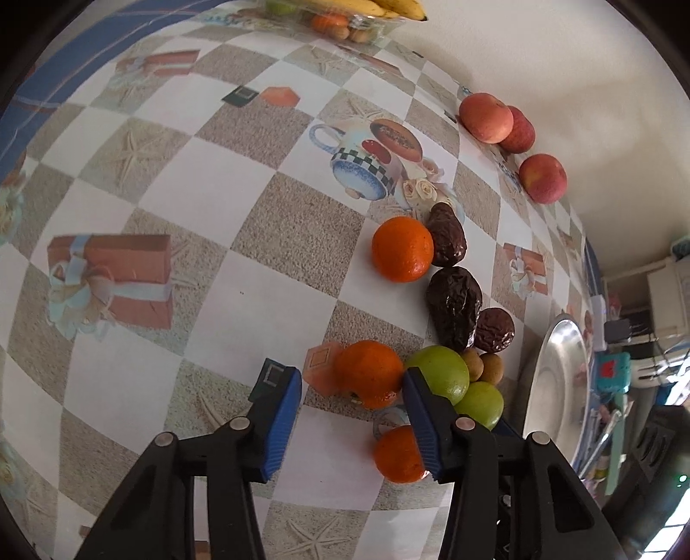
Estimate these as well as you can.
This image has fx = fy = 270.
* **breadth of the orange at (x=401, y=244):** 36mm
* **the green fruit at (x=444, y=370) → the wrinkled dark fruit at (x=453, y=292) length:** 47mm
